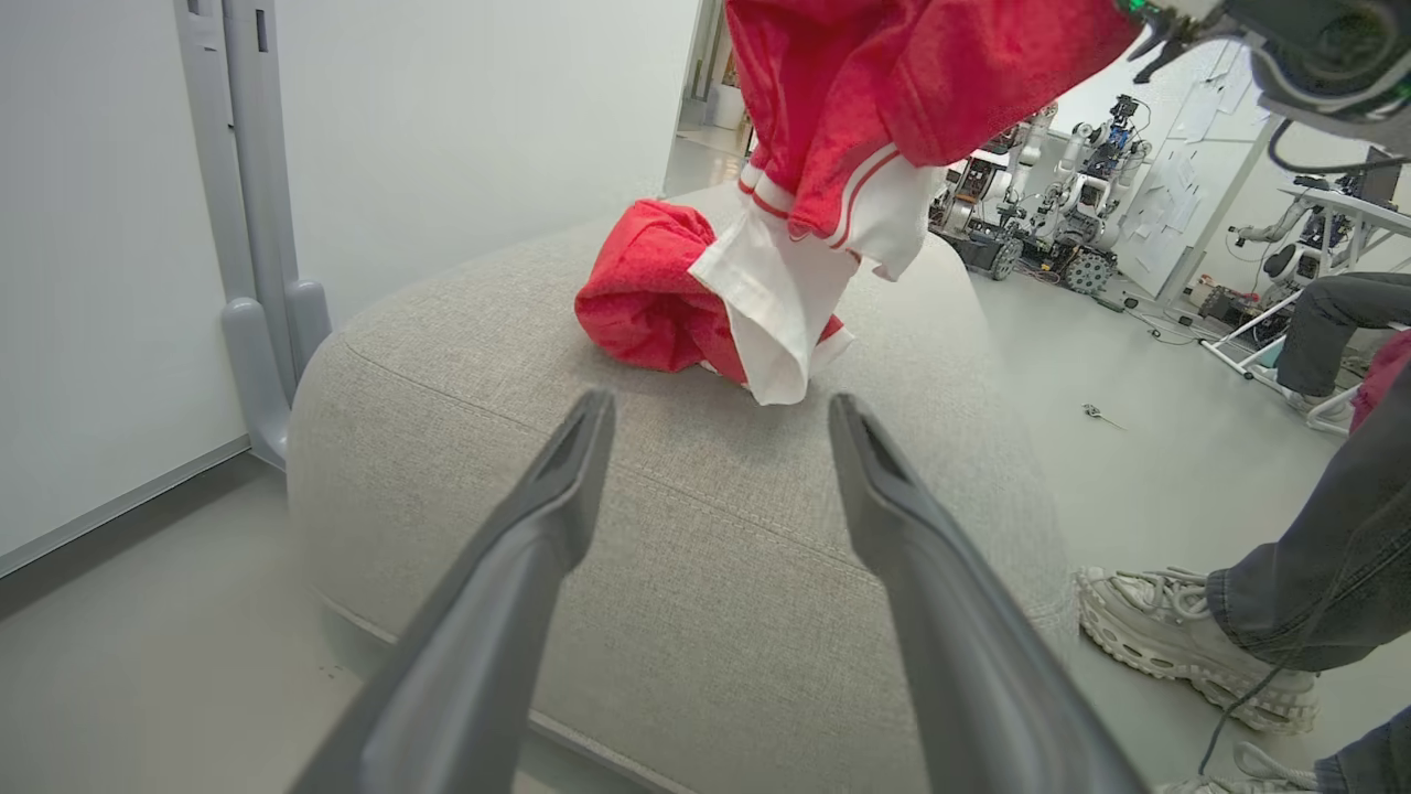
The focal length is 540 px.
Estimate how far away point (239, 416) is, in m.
0.563
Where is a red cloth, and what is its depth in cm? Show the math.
Location: (654, 318)
Edge pixels: (655, 368), (681, 206)
Apparent size = sqrt((681 - 655)**2 + (368 - 206)**2) = 164 px
True size ~ 10.0 cm
Distance from the camera = focal length * true size / apparent size = 540 * 10.0 / 164 = 32.9 cm
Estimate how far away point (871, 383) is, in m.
0.399
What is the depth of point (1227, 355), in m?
2.552
